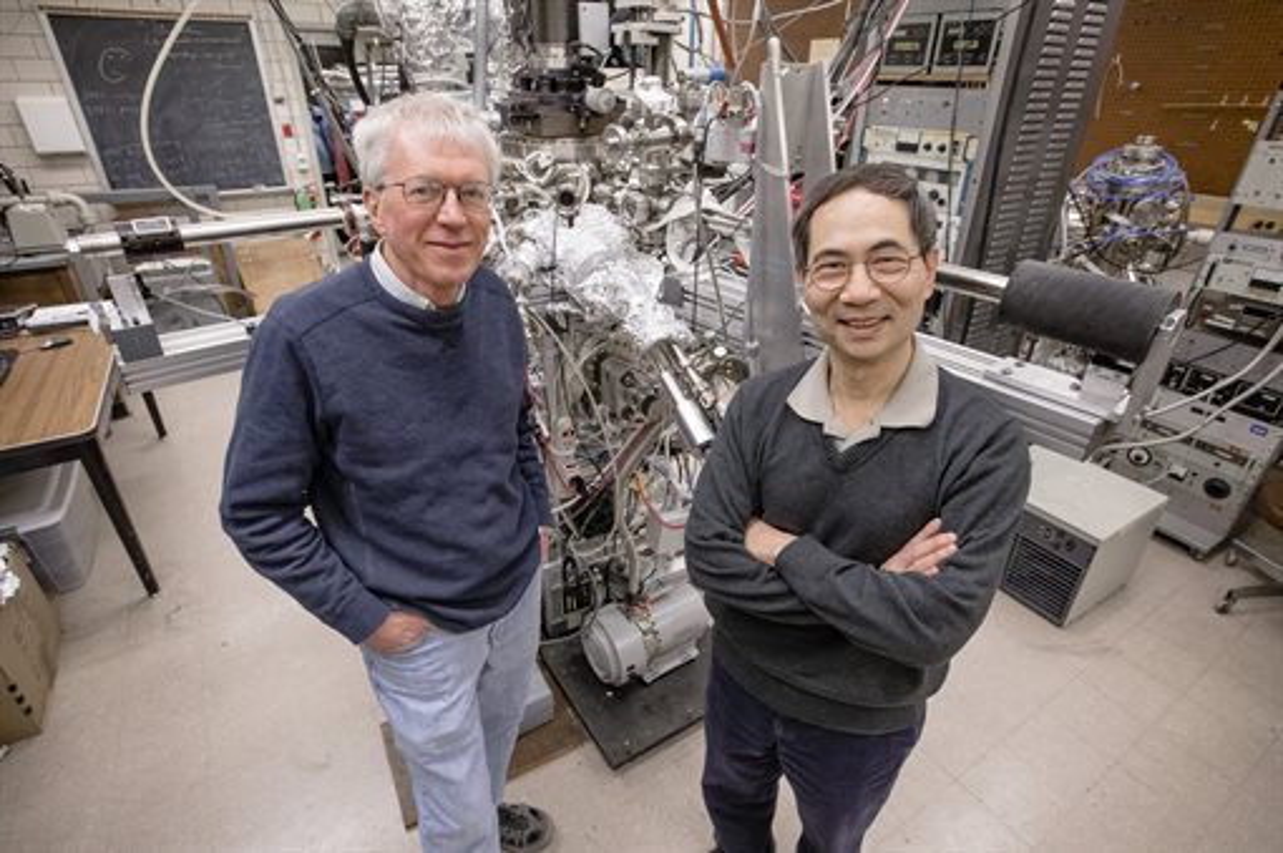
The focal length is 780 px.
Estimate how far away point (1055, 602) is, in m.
2.35
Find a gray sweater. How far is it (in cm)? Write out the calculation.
Pixel: (841, 549)
Edge pixels: (748, 688), (974, 388)
Size in pixels = √((974 − 748)² + (688 − 388)²) = 376 px
True size ≈ 52.3 cm
Distance = focal length × true size ÷ size in pixels = 780 × 52.3 ÷ 376 = 108.5 cm
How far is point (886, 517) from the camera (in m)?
1.05
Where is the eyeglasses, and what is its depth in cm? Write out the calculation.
Pixel: (874, 270)
Edge pixels: (803, 278), (919, 255)
Size in pixels = √((919 − 803)² + (278 − 255)²) = 118 px
True size ≈ 15.2 cm
Distance = focal length × true size ÷ size in pixels = 780 × 15.2 ÷ 118 = 100.5 cm
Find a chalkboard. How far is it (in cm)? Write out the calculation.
Pixel: (179, 99)
Edge pixels: (49, 21), (280, 162)
Size in pixels = √((280 − 49)² + (162 − 21)²) = 271 px
True size ≈ 167.9 cm
Distance = focal length × true size ÷ size in pixels = 780 × 167.9 ÷ 271 = 483.3 cm
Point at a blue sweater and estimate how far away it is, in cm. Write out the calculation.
Pixel: (388, 456)
Edge pixels: (358, 265), (433, 622)
Size in pixels = √((433 − 358)² + (622 − 265)²) = 365 px
True size ≈ 54.8 cm
Distance = focal length × true size ÷ size in pixels = 780 × 54.8 ÷ 365 = 117.1 cm
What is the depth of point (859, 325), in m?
1.02
